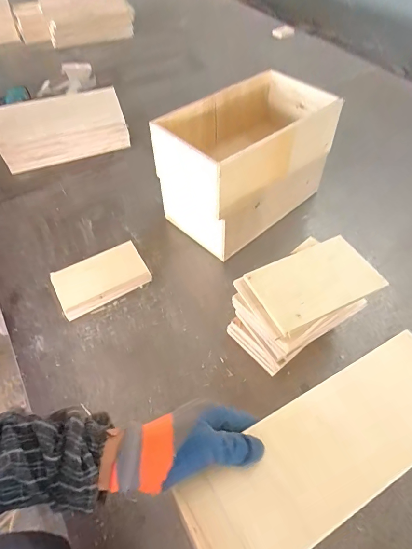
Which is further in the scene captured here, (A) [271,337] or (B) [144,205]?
(B) [144,205]

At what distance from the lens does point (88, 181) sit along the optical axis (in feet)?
3.393

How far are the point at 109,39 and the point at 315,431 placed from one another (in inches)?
76.92

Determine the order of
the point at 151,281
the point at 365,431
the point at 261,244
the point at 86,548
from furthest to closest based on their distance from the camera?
the point at 261,244
the point at 151,281
the point at 86,548
the point at 365,431

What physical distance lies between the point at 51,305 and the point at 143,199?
1.205 feet

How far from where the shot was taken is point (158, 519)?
526 millimetres

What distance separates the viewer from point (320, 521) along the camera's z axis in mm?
344

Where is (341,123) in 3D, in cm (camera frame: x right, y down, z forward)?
(42.1, -46.9, 113.9)

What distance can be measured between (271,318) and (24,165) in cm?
85.9

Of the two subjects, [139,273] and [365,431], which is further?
[139,273]

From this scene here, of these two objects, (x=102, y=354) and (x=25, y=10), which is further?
(x=25, y=10)

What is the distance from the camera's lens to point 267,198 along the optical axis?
0.789 metres

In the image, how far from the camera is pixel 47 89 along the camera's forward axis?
51.34 inches

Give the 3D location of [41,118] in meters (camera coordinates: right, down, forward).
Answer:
(-0.452, -0.428, 1.009)

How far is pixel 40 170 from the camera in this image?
1.043 metres

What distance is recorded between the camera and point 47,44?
1586 millimetres

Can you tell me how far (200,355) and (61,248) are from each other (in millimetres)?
447

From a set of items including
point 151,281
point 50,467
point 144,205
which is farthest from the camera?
point 144,205

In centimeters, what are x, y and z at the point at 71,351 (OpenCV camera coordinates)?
(-25.4, 14.6, 69.4)

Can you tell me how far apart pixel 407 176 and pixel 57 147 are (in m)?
0.981

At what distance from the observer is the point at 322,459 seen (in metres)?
0.381

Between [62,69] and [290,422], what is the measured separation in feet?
4.998

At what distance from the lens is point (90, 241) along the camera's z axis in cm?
87.1
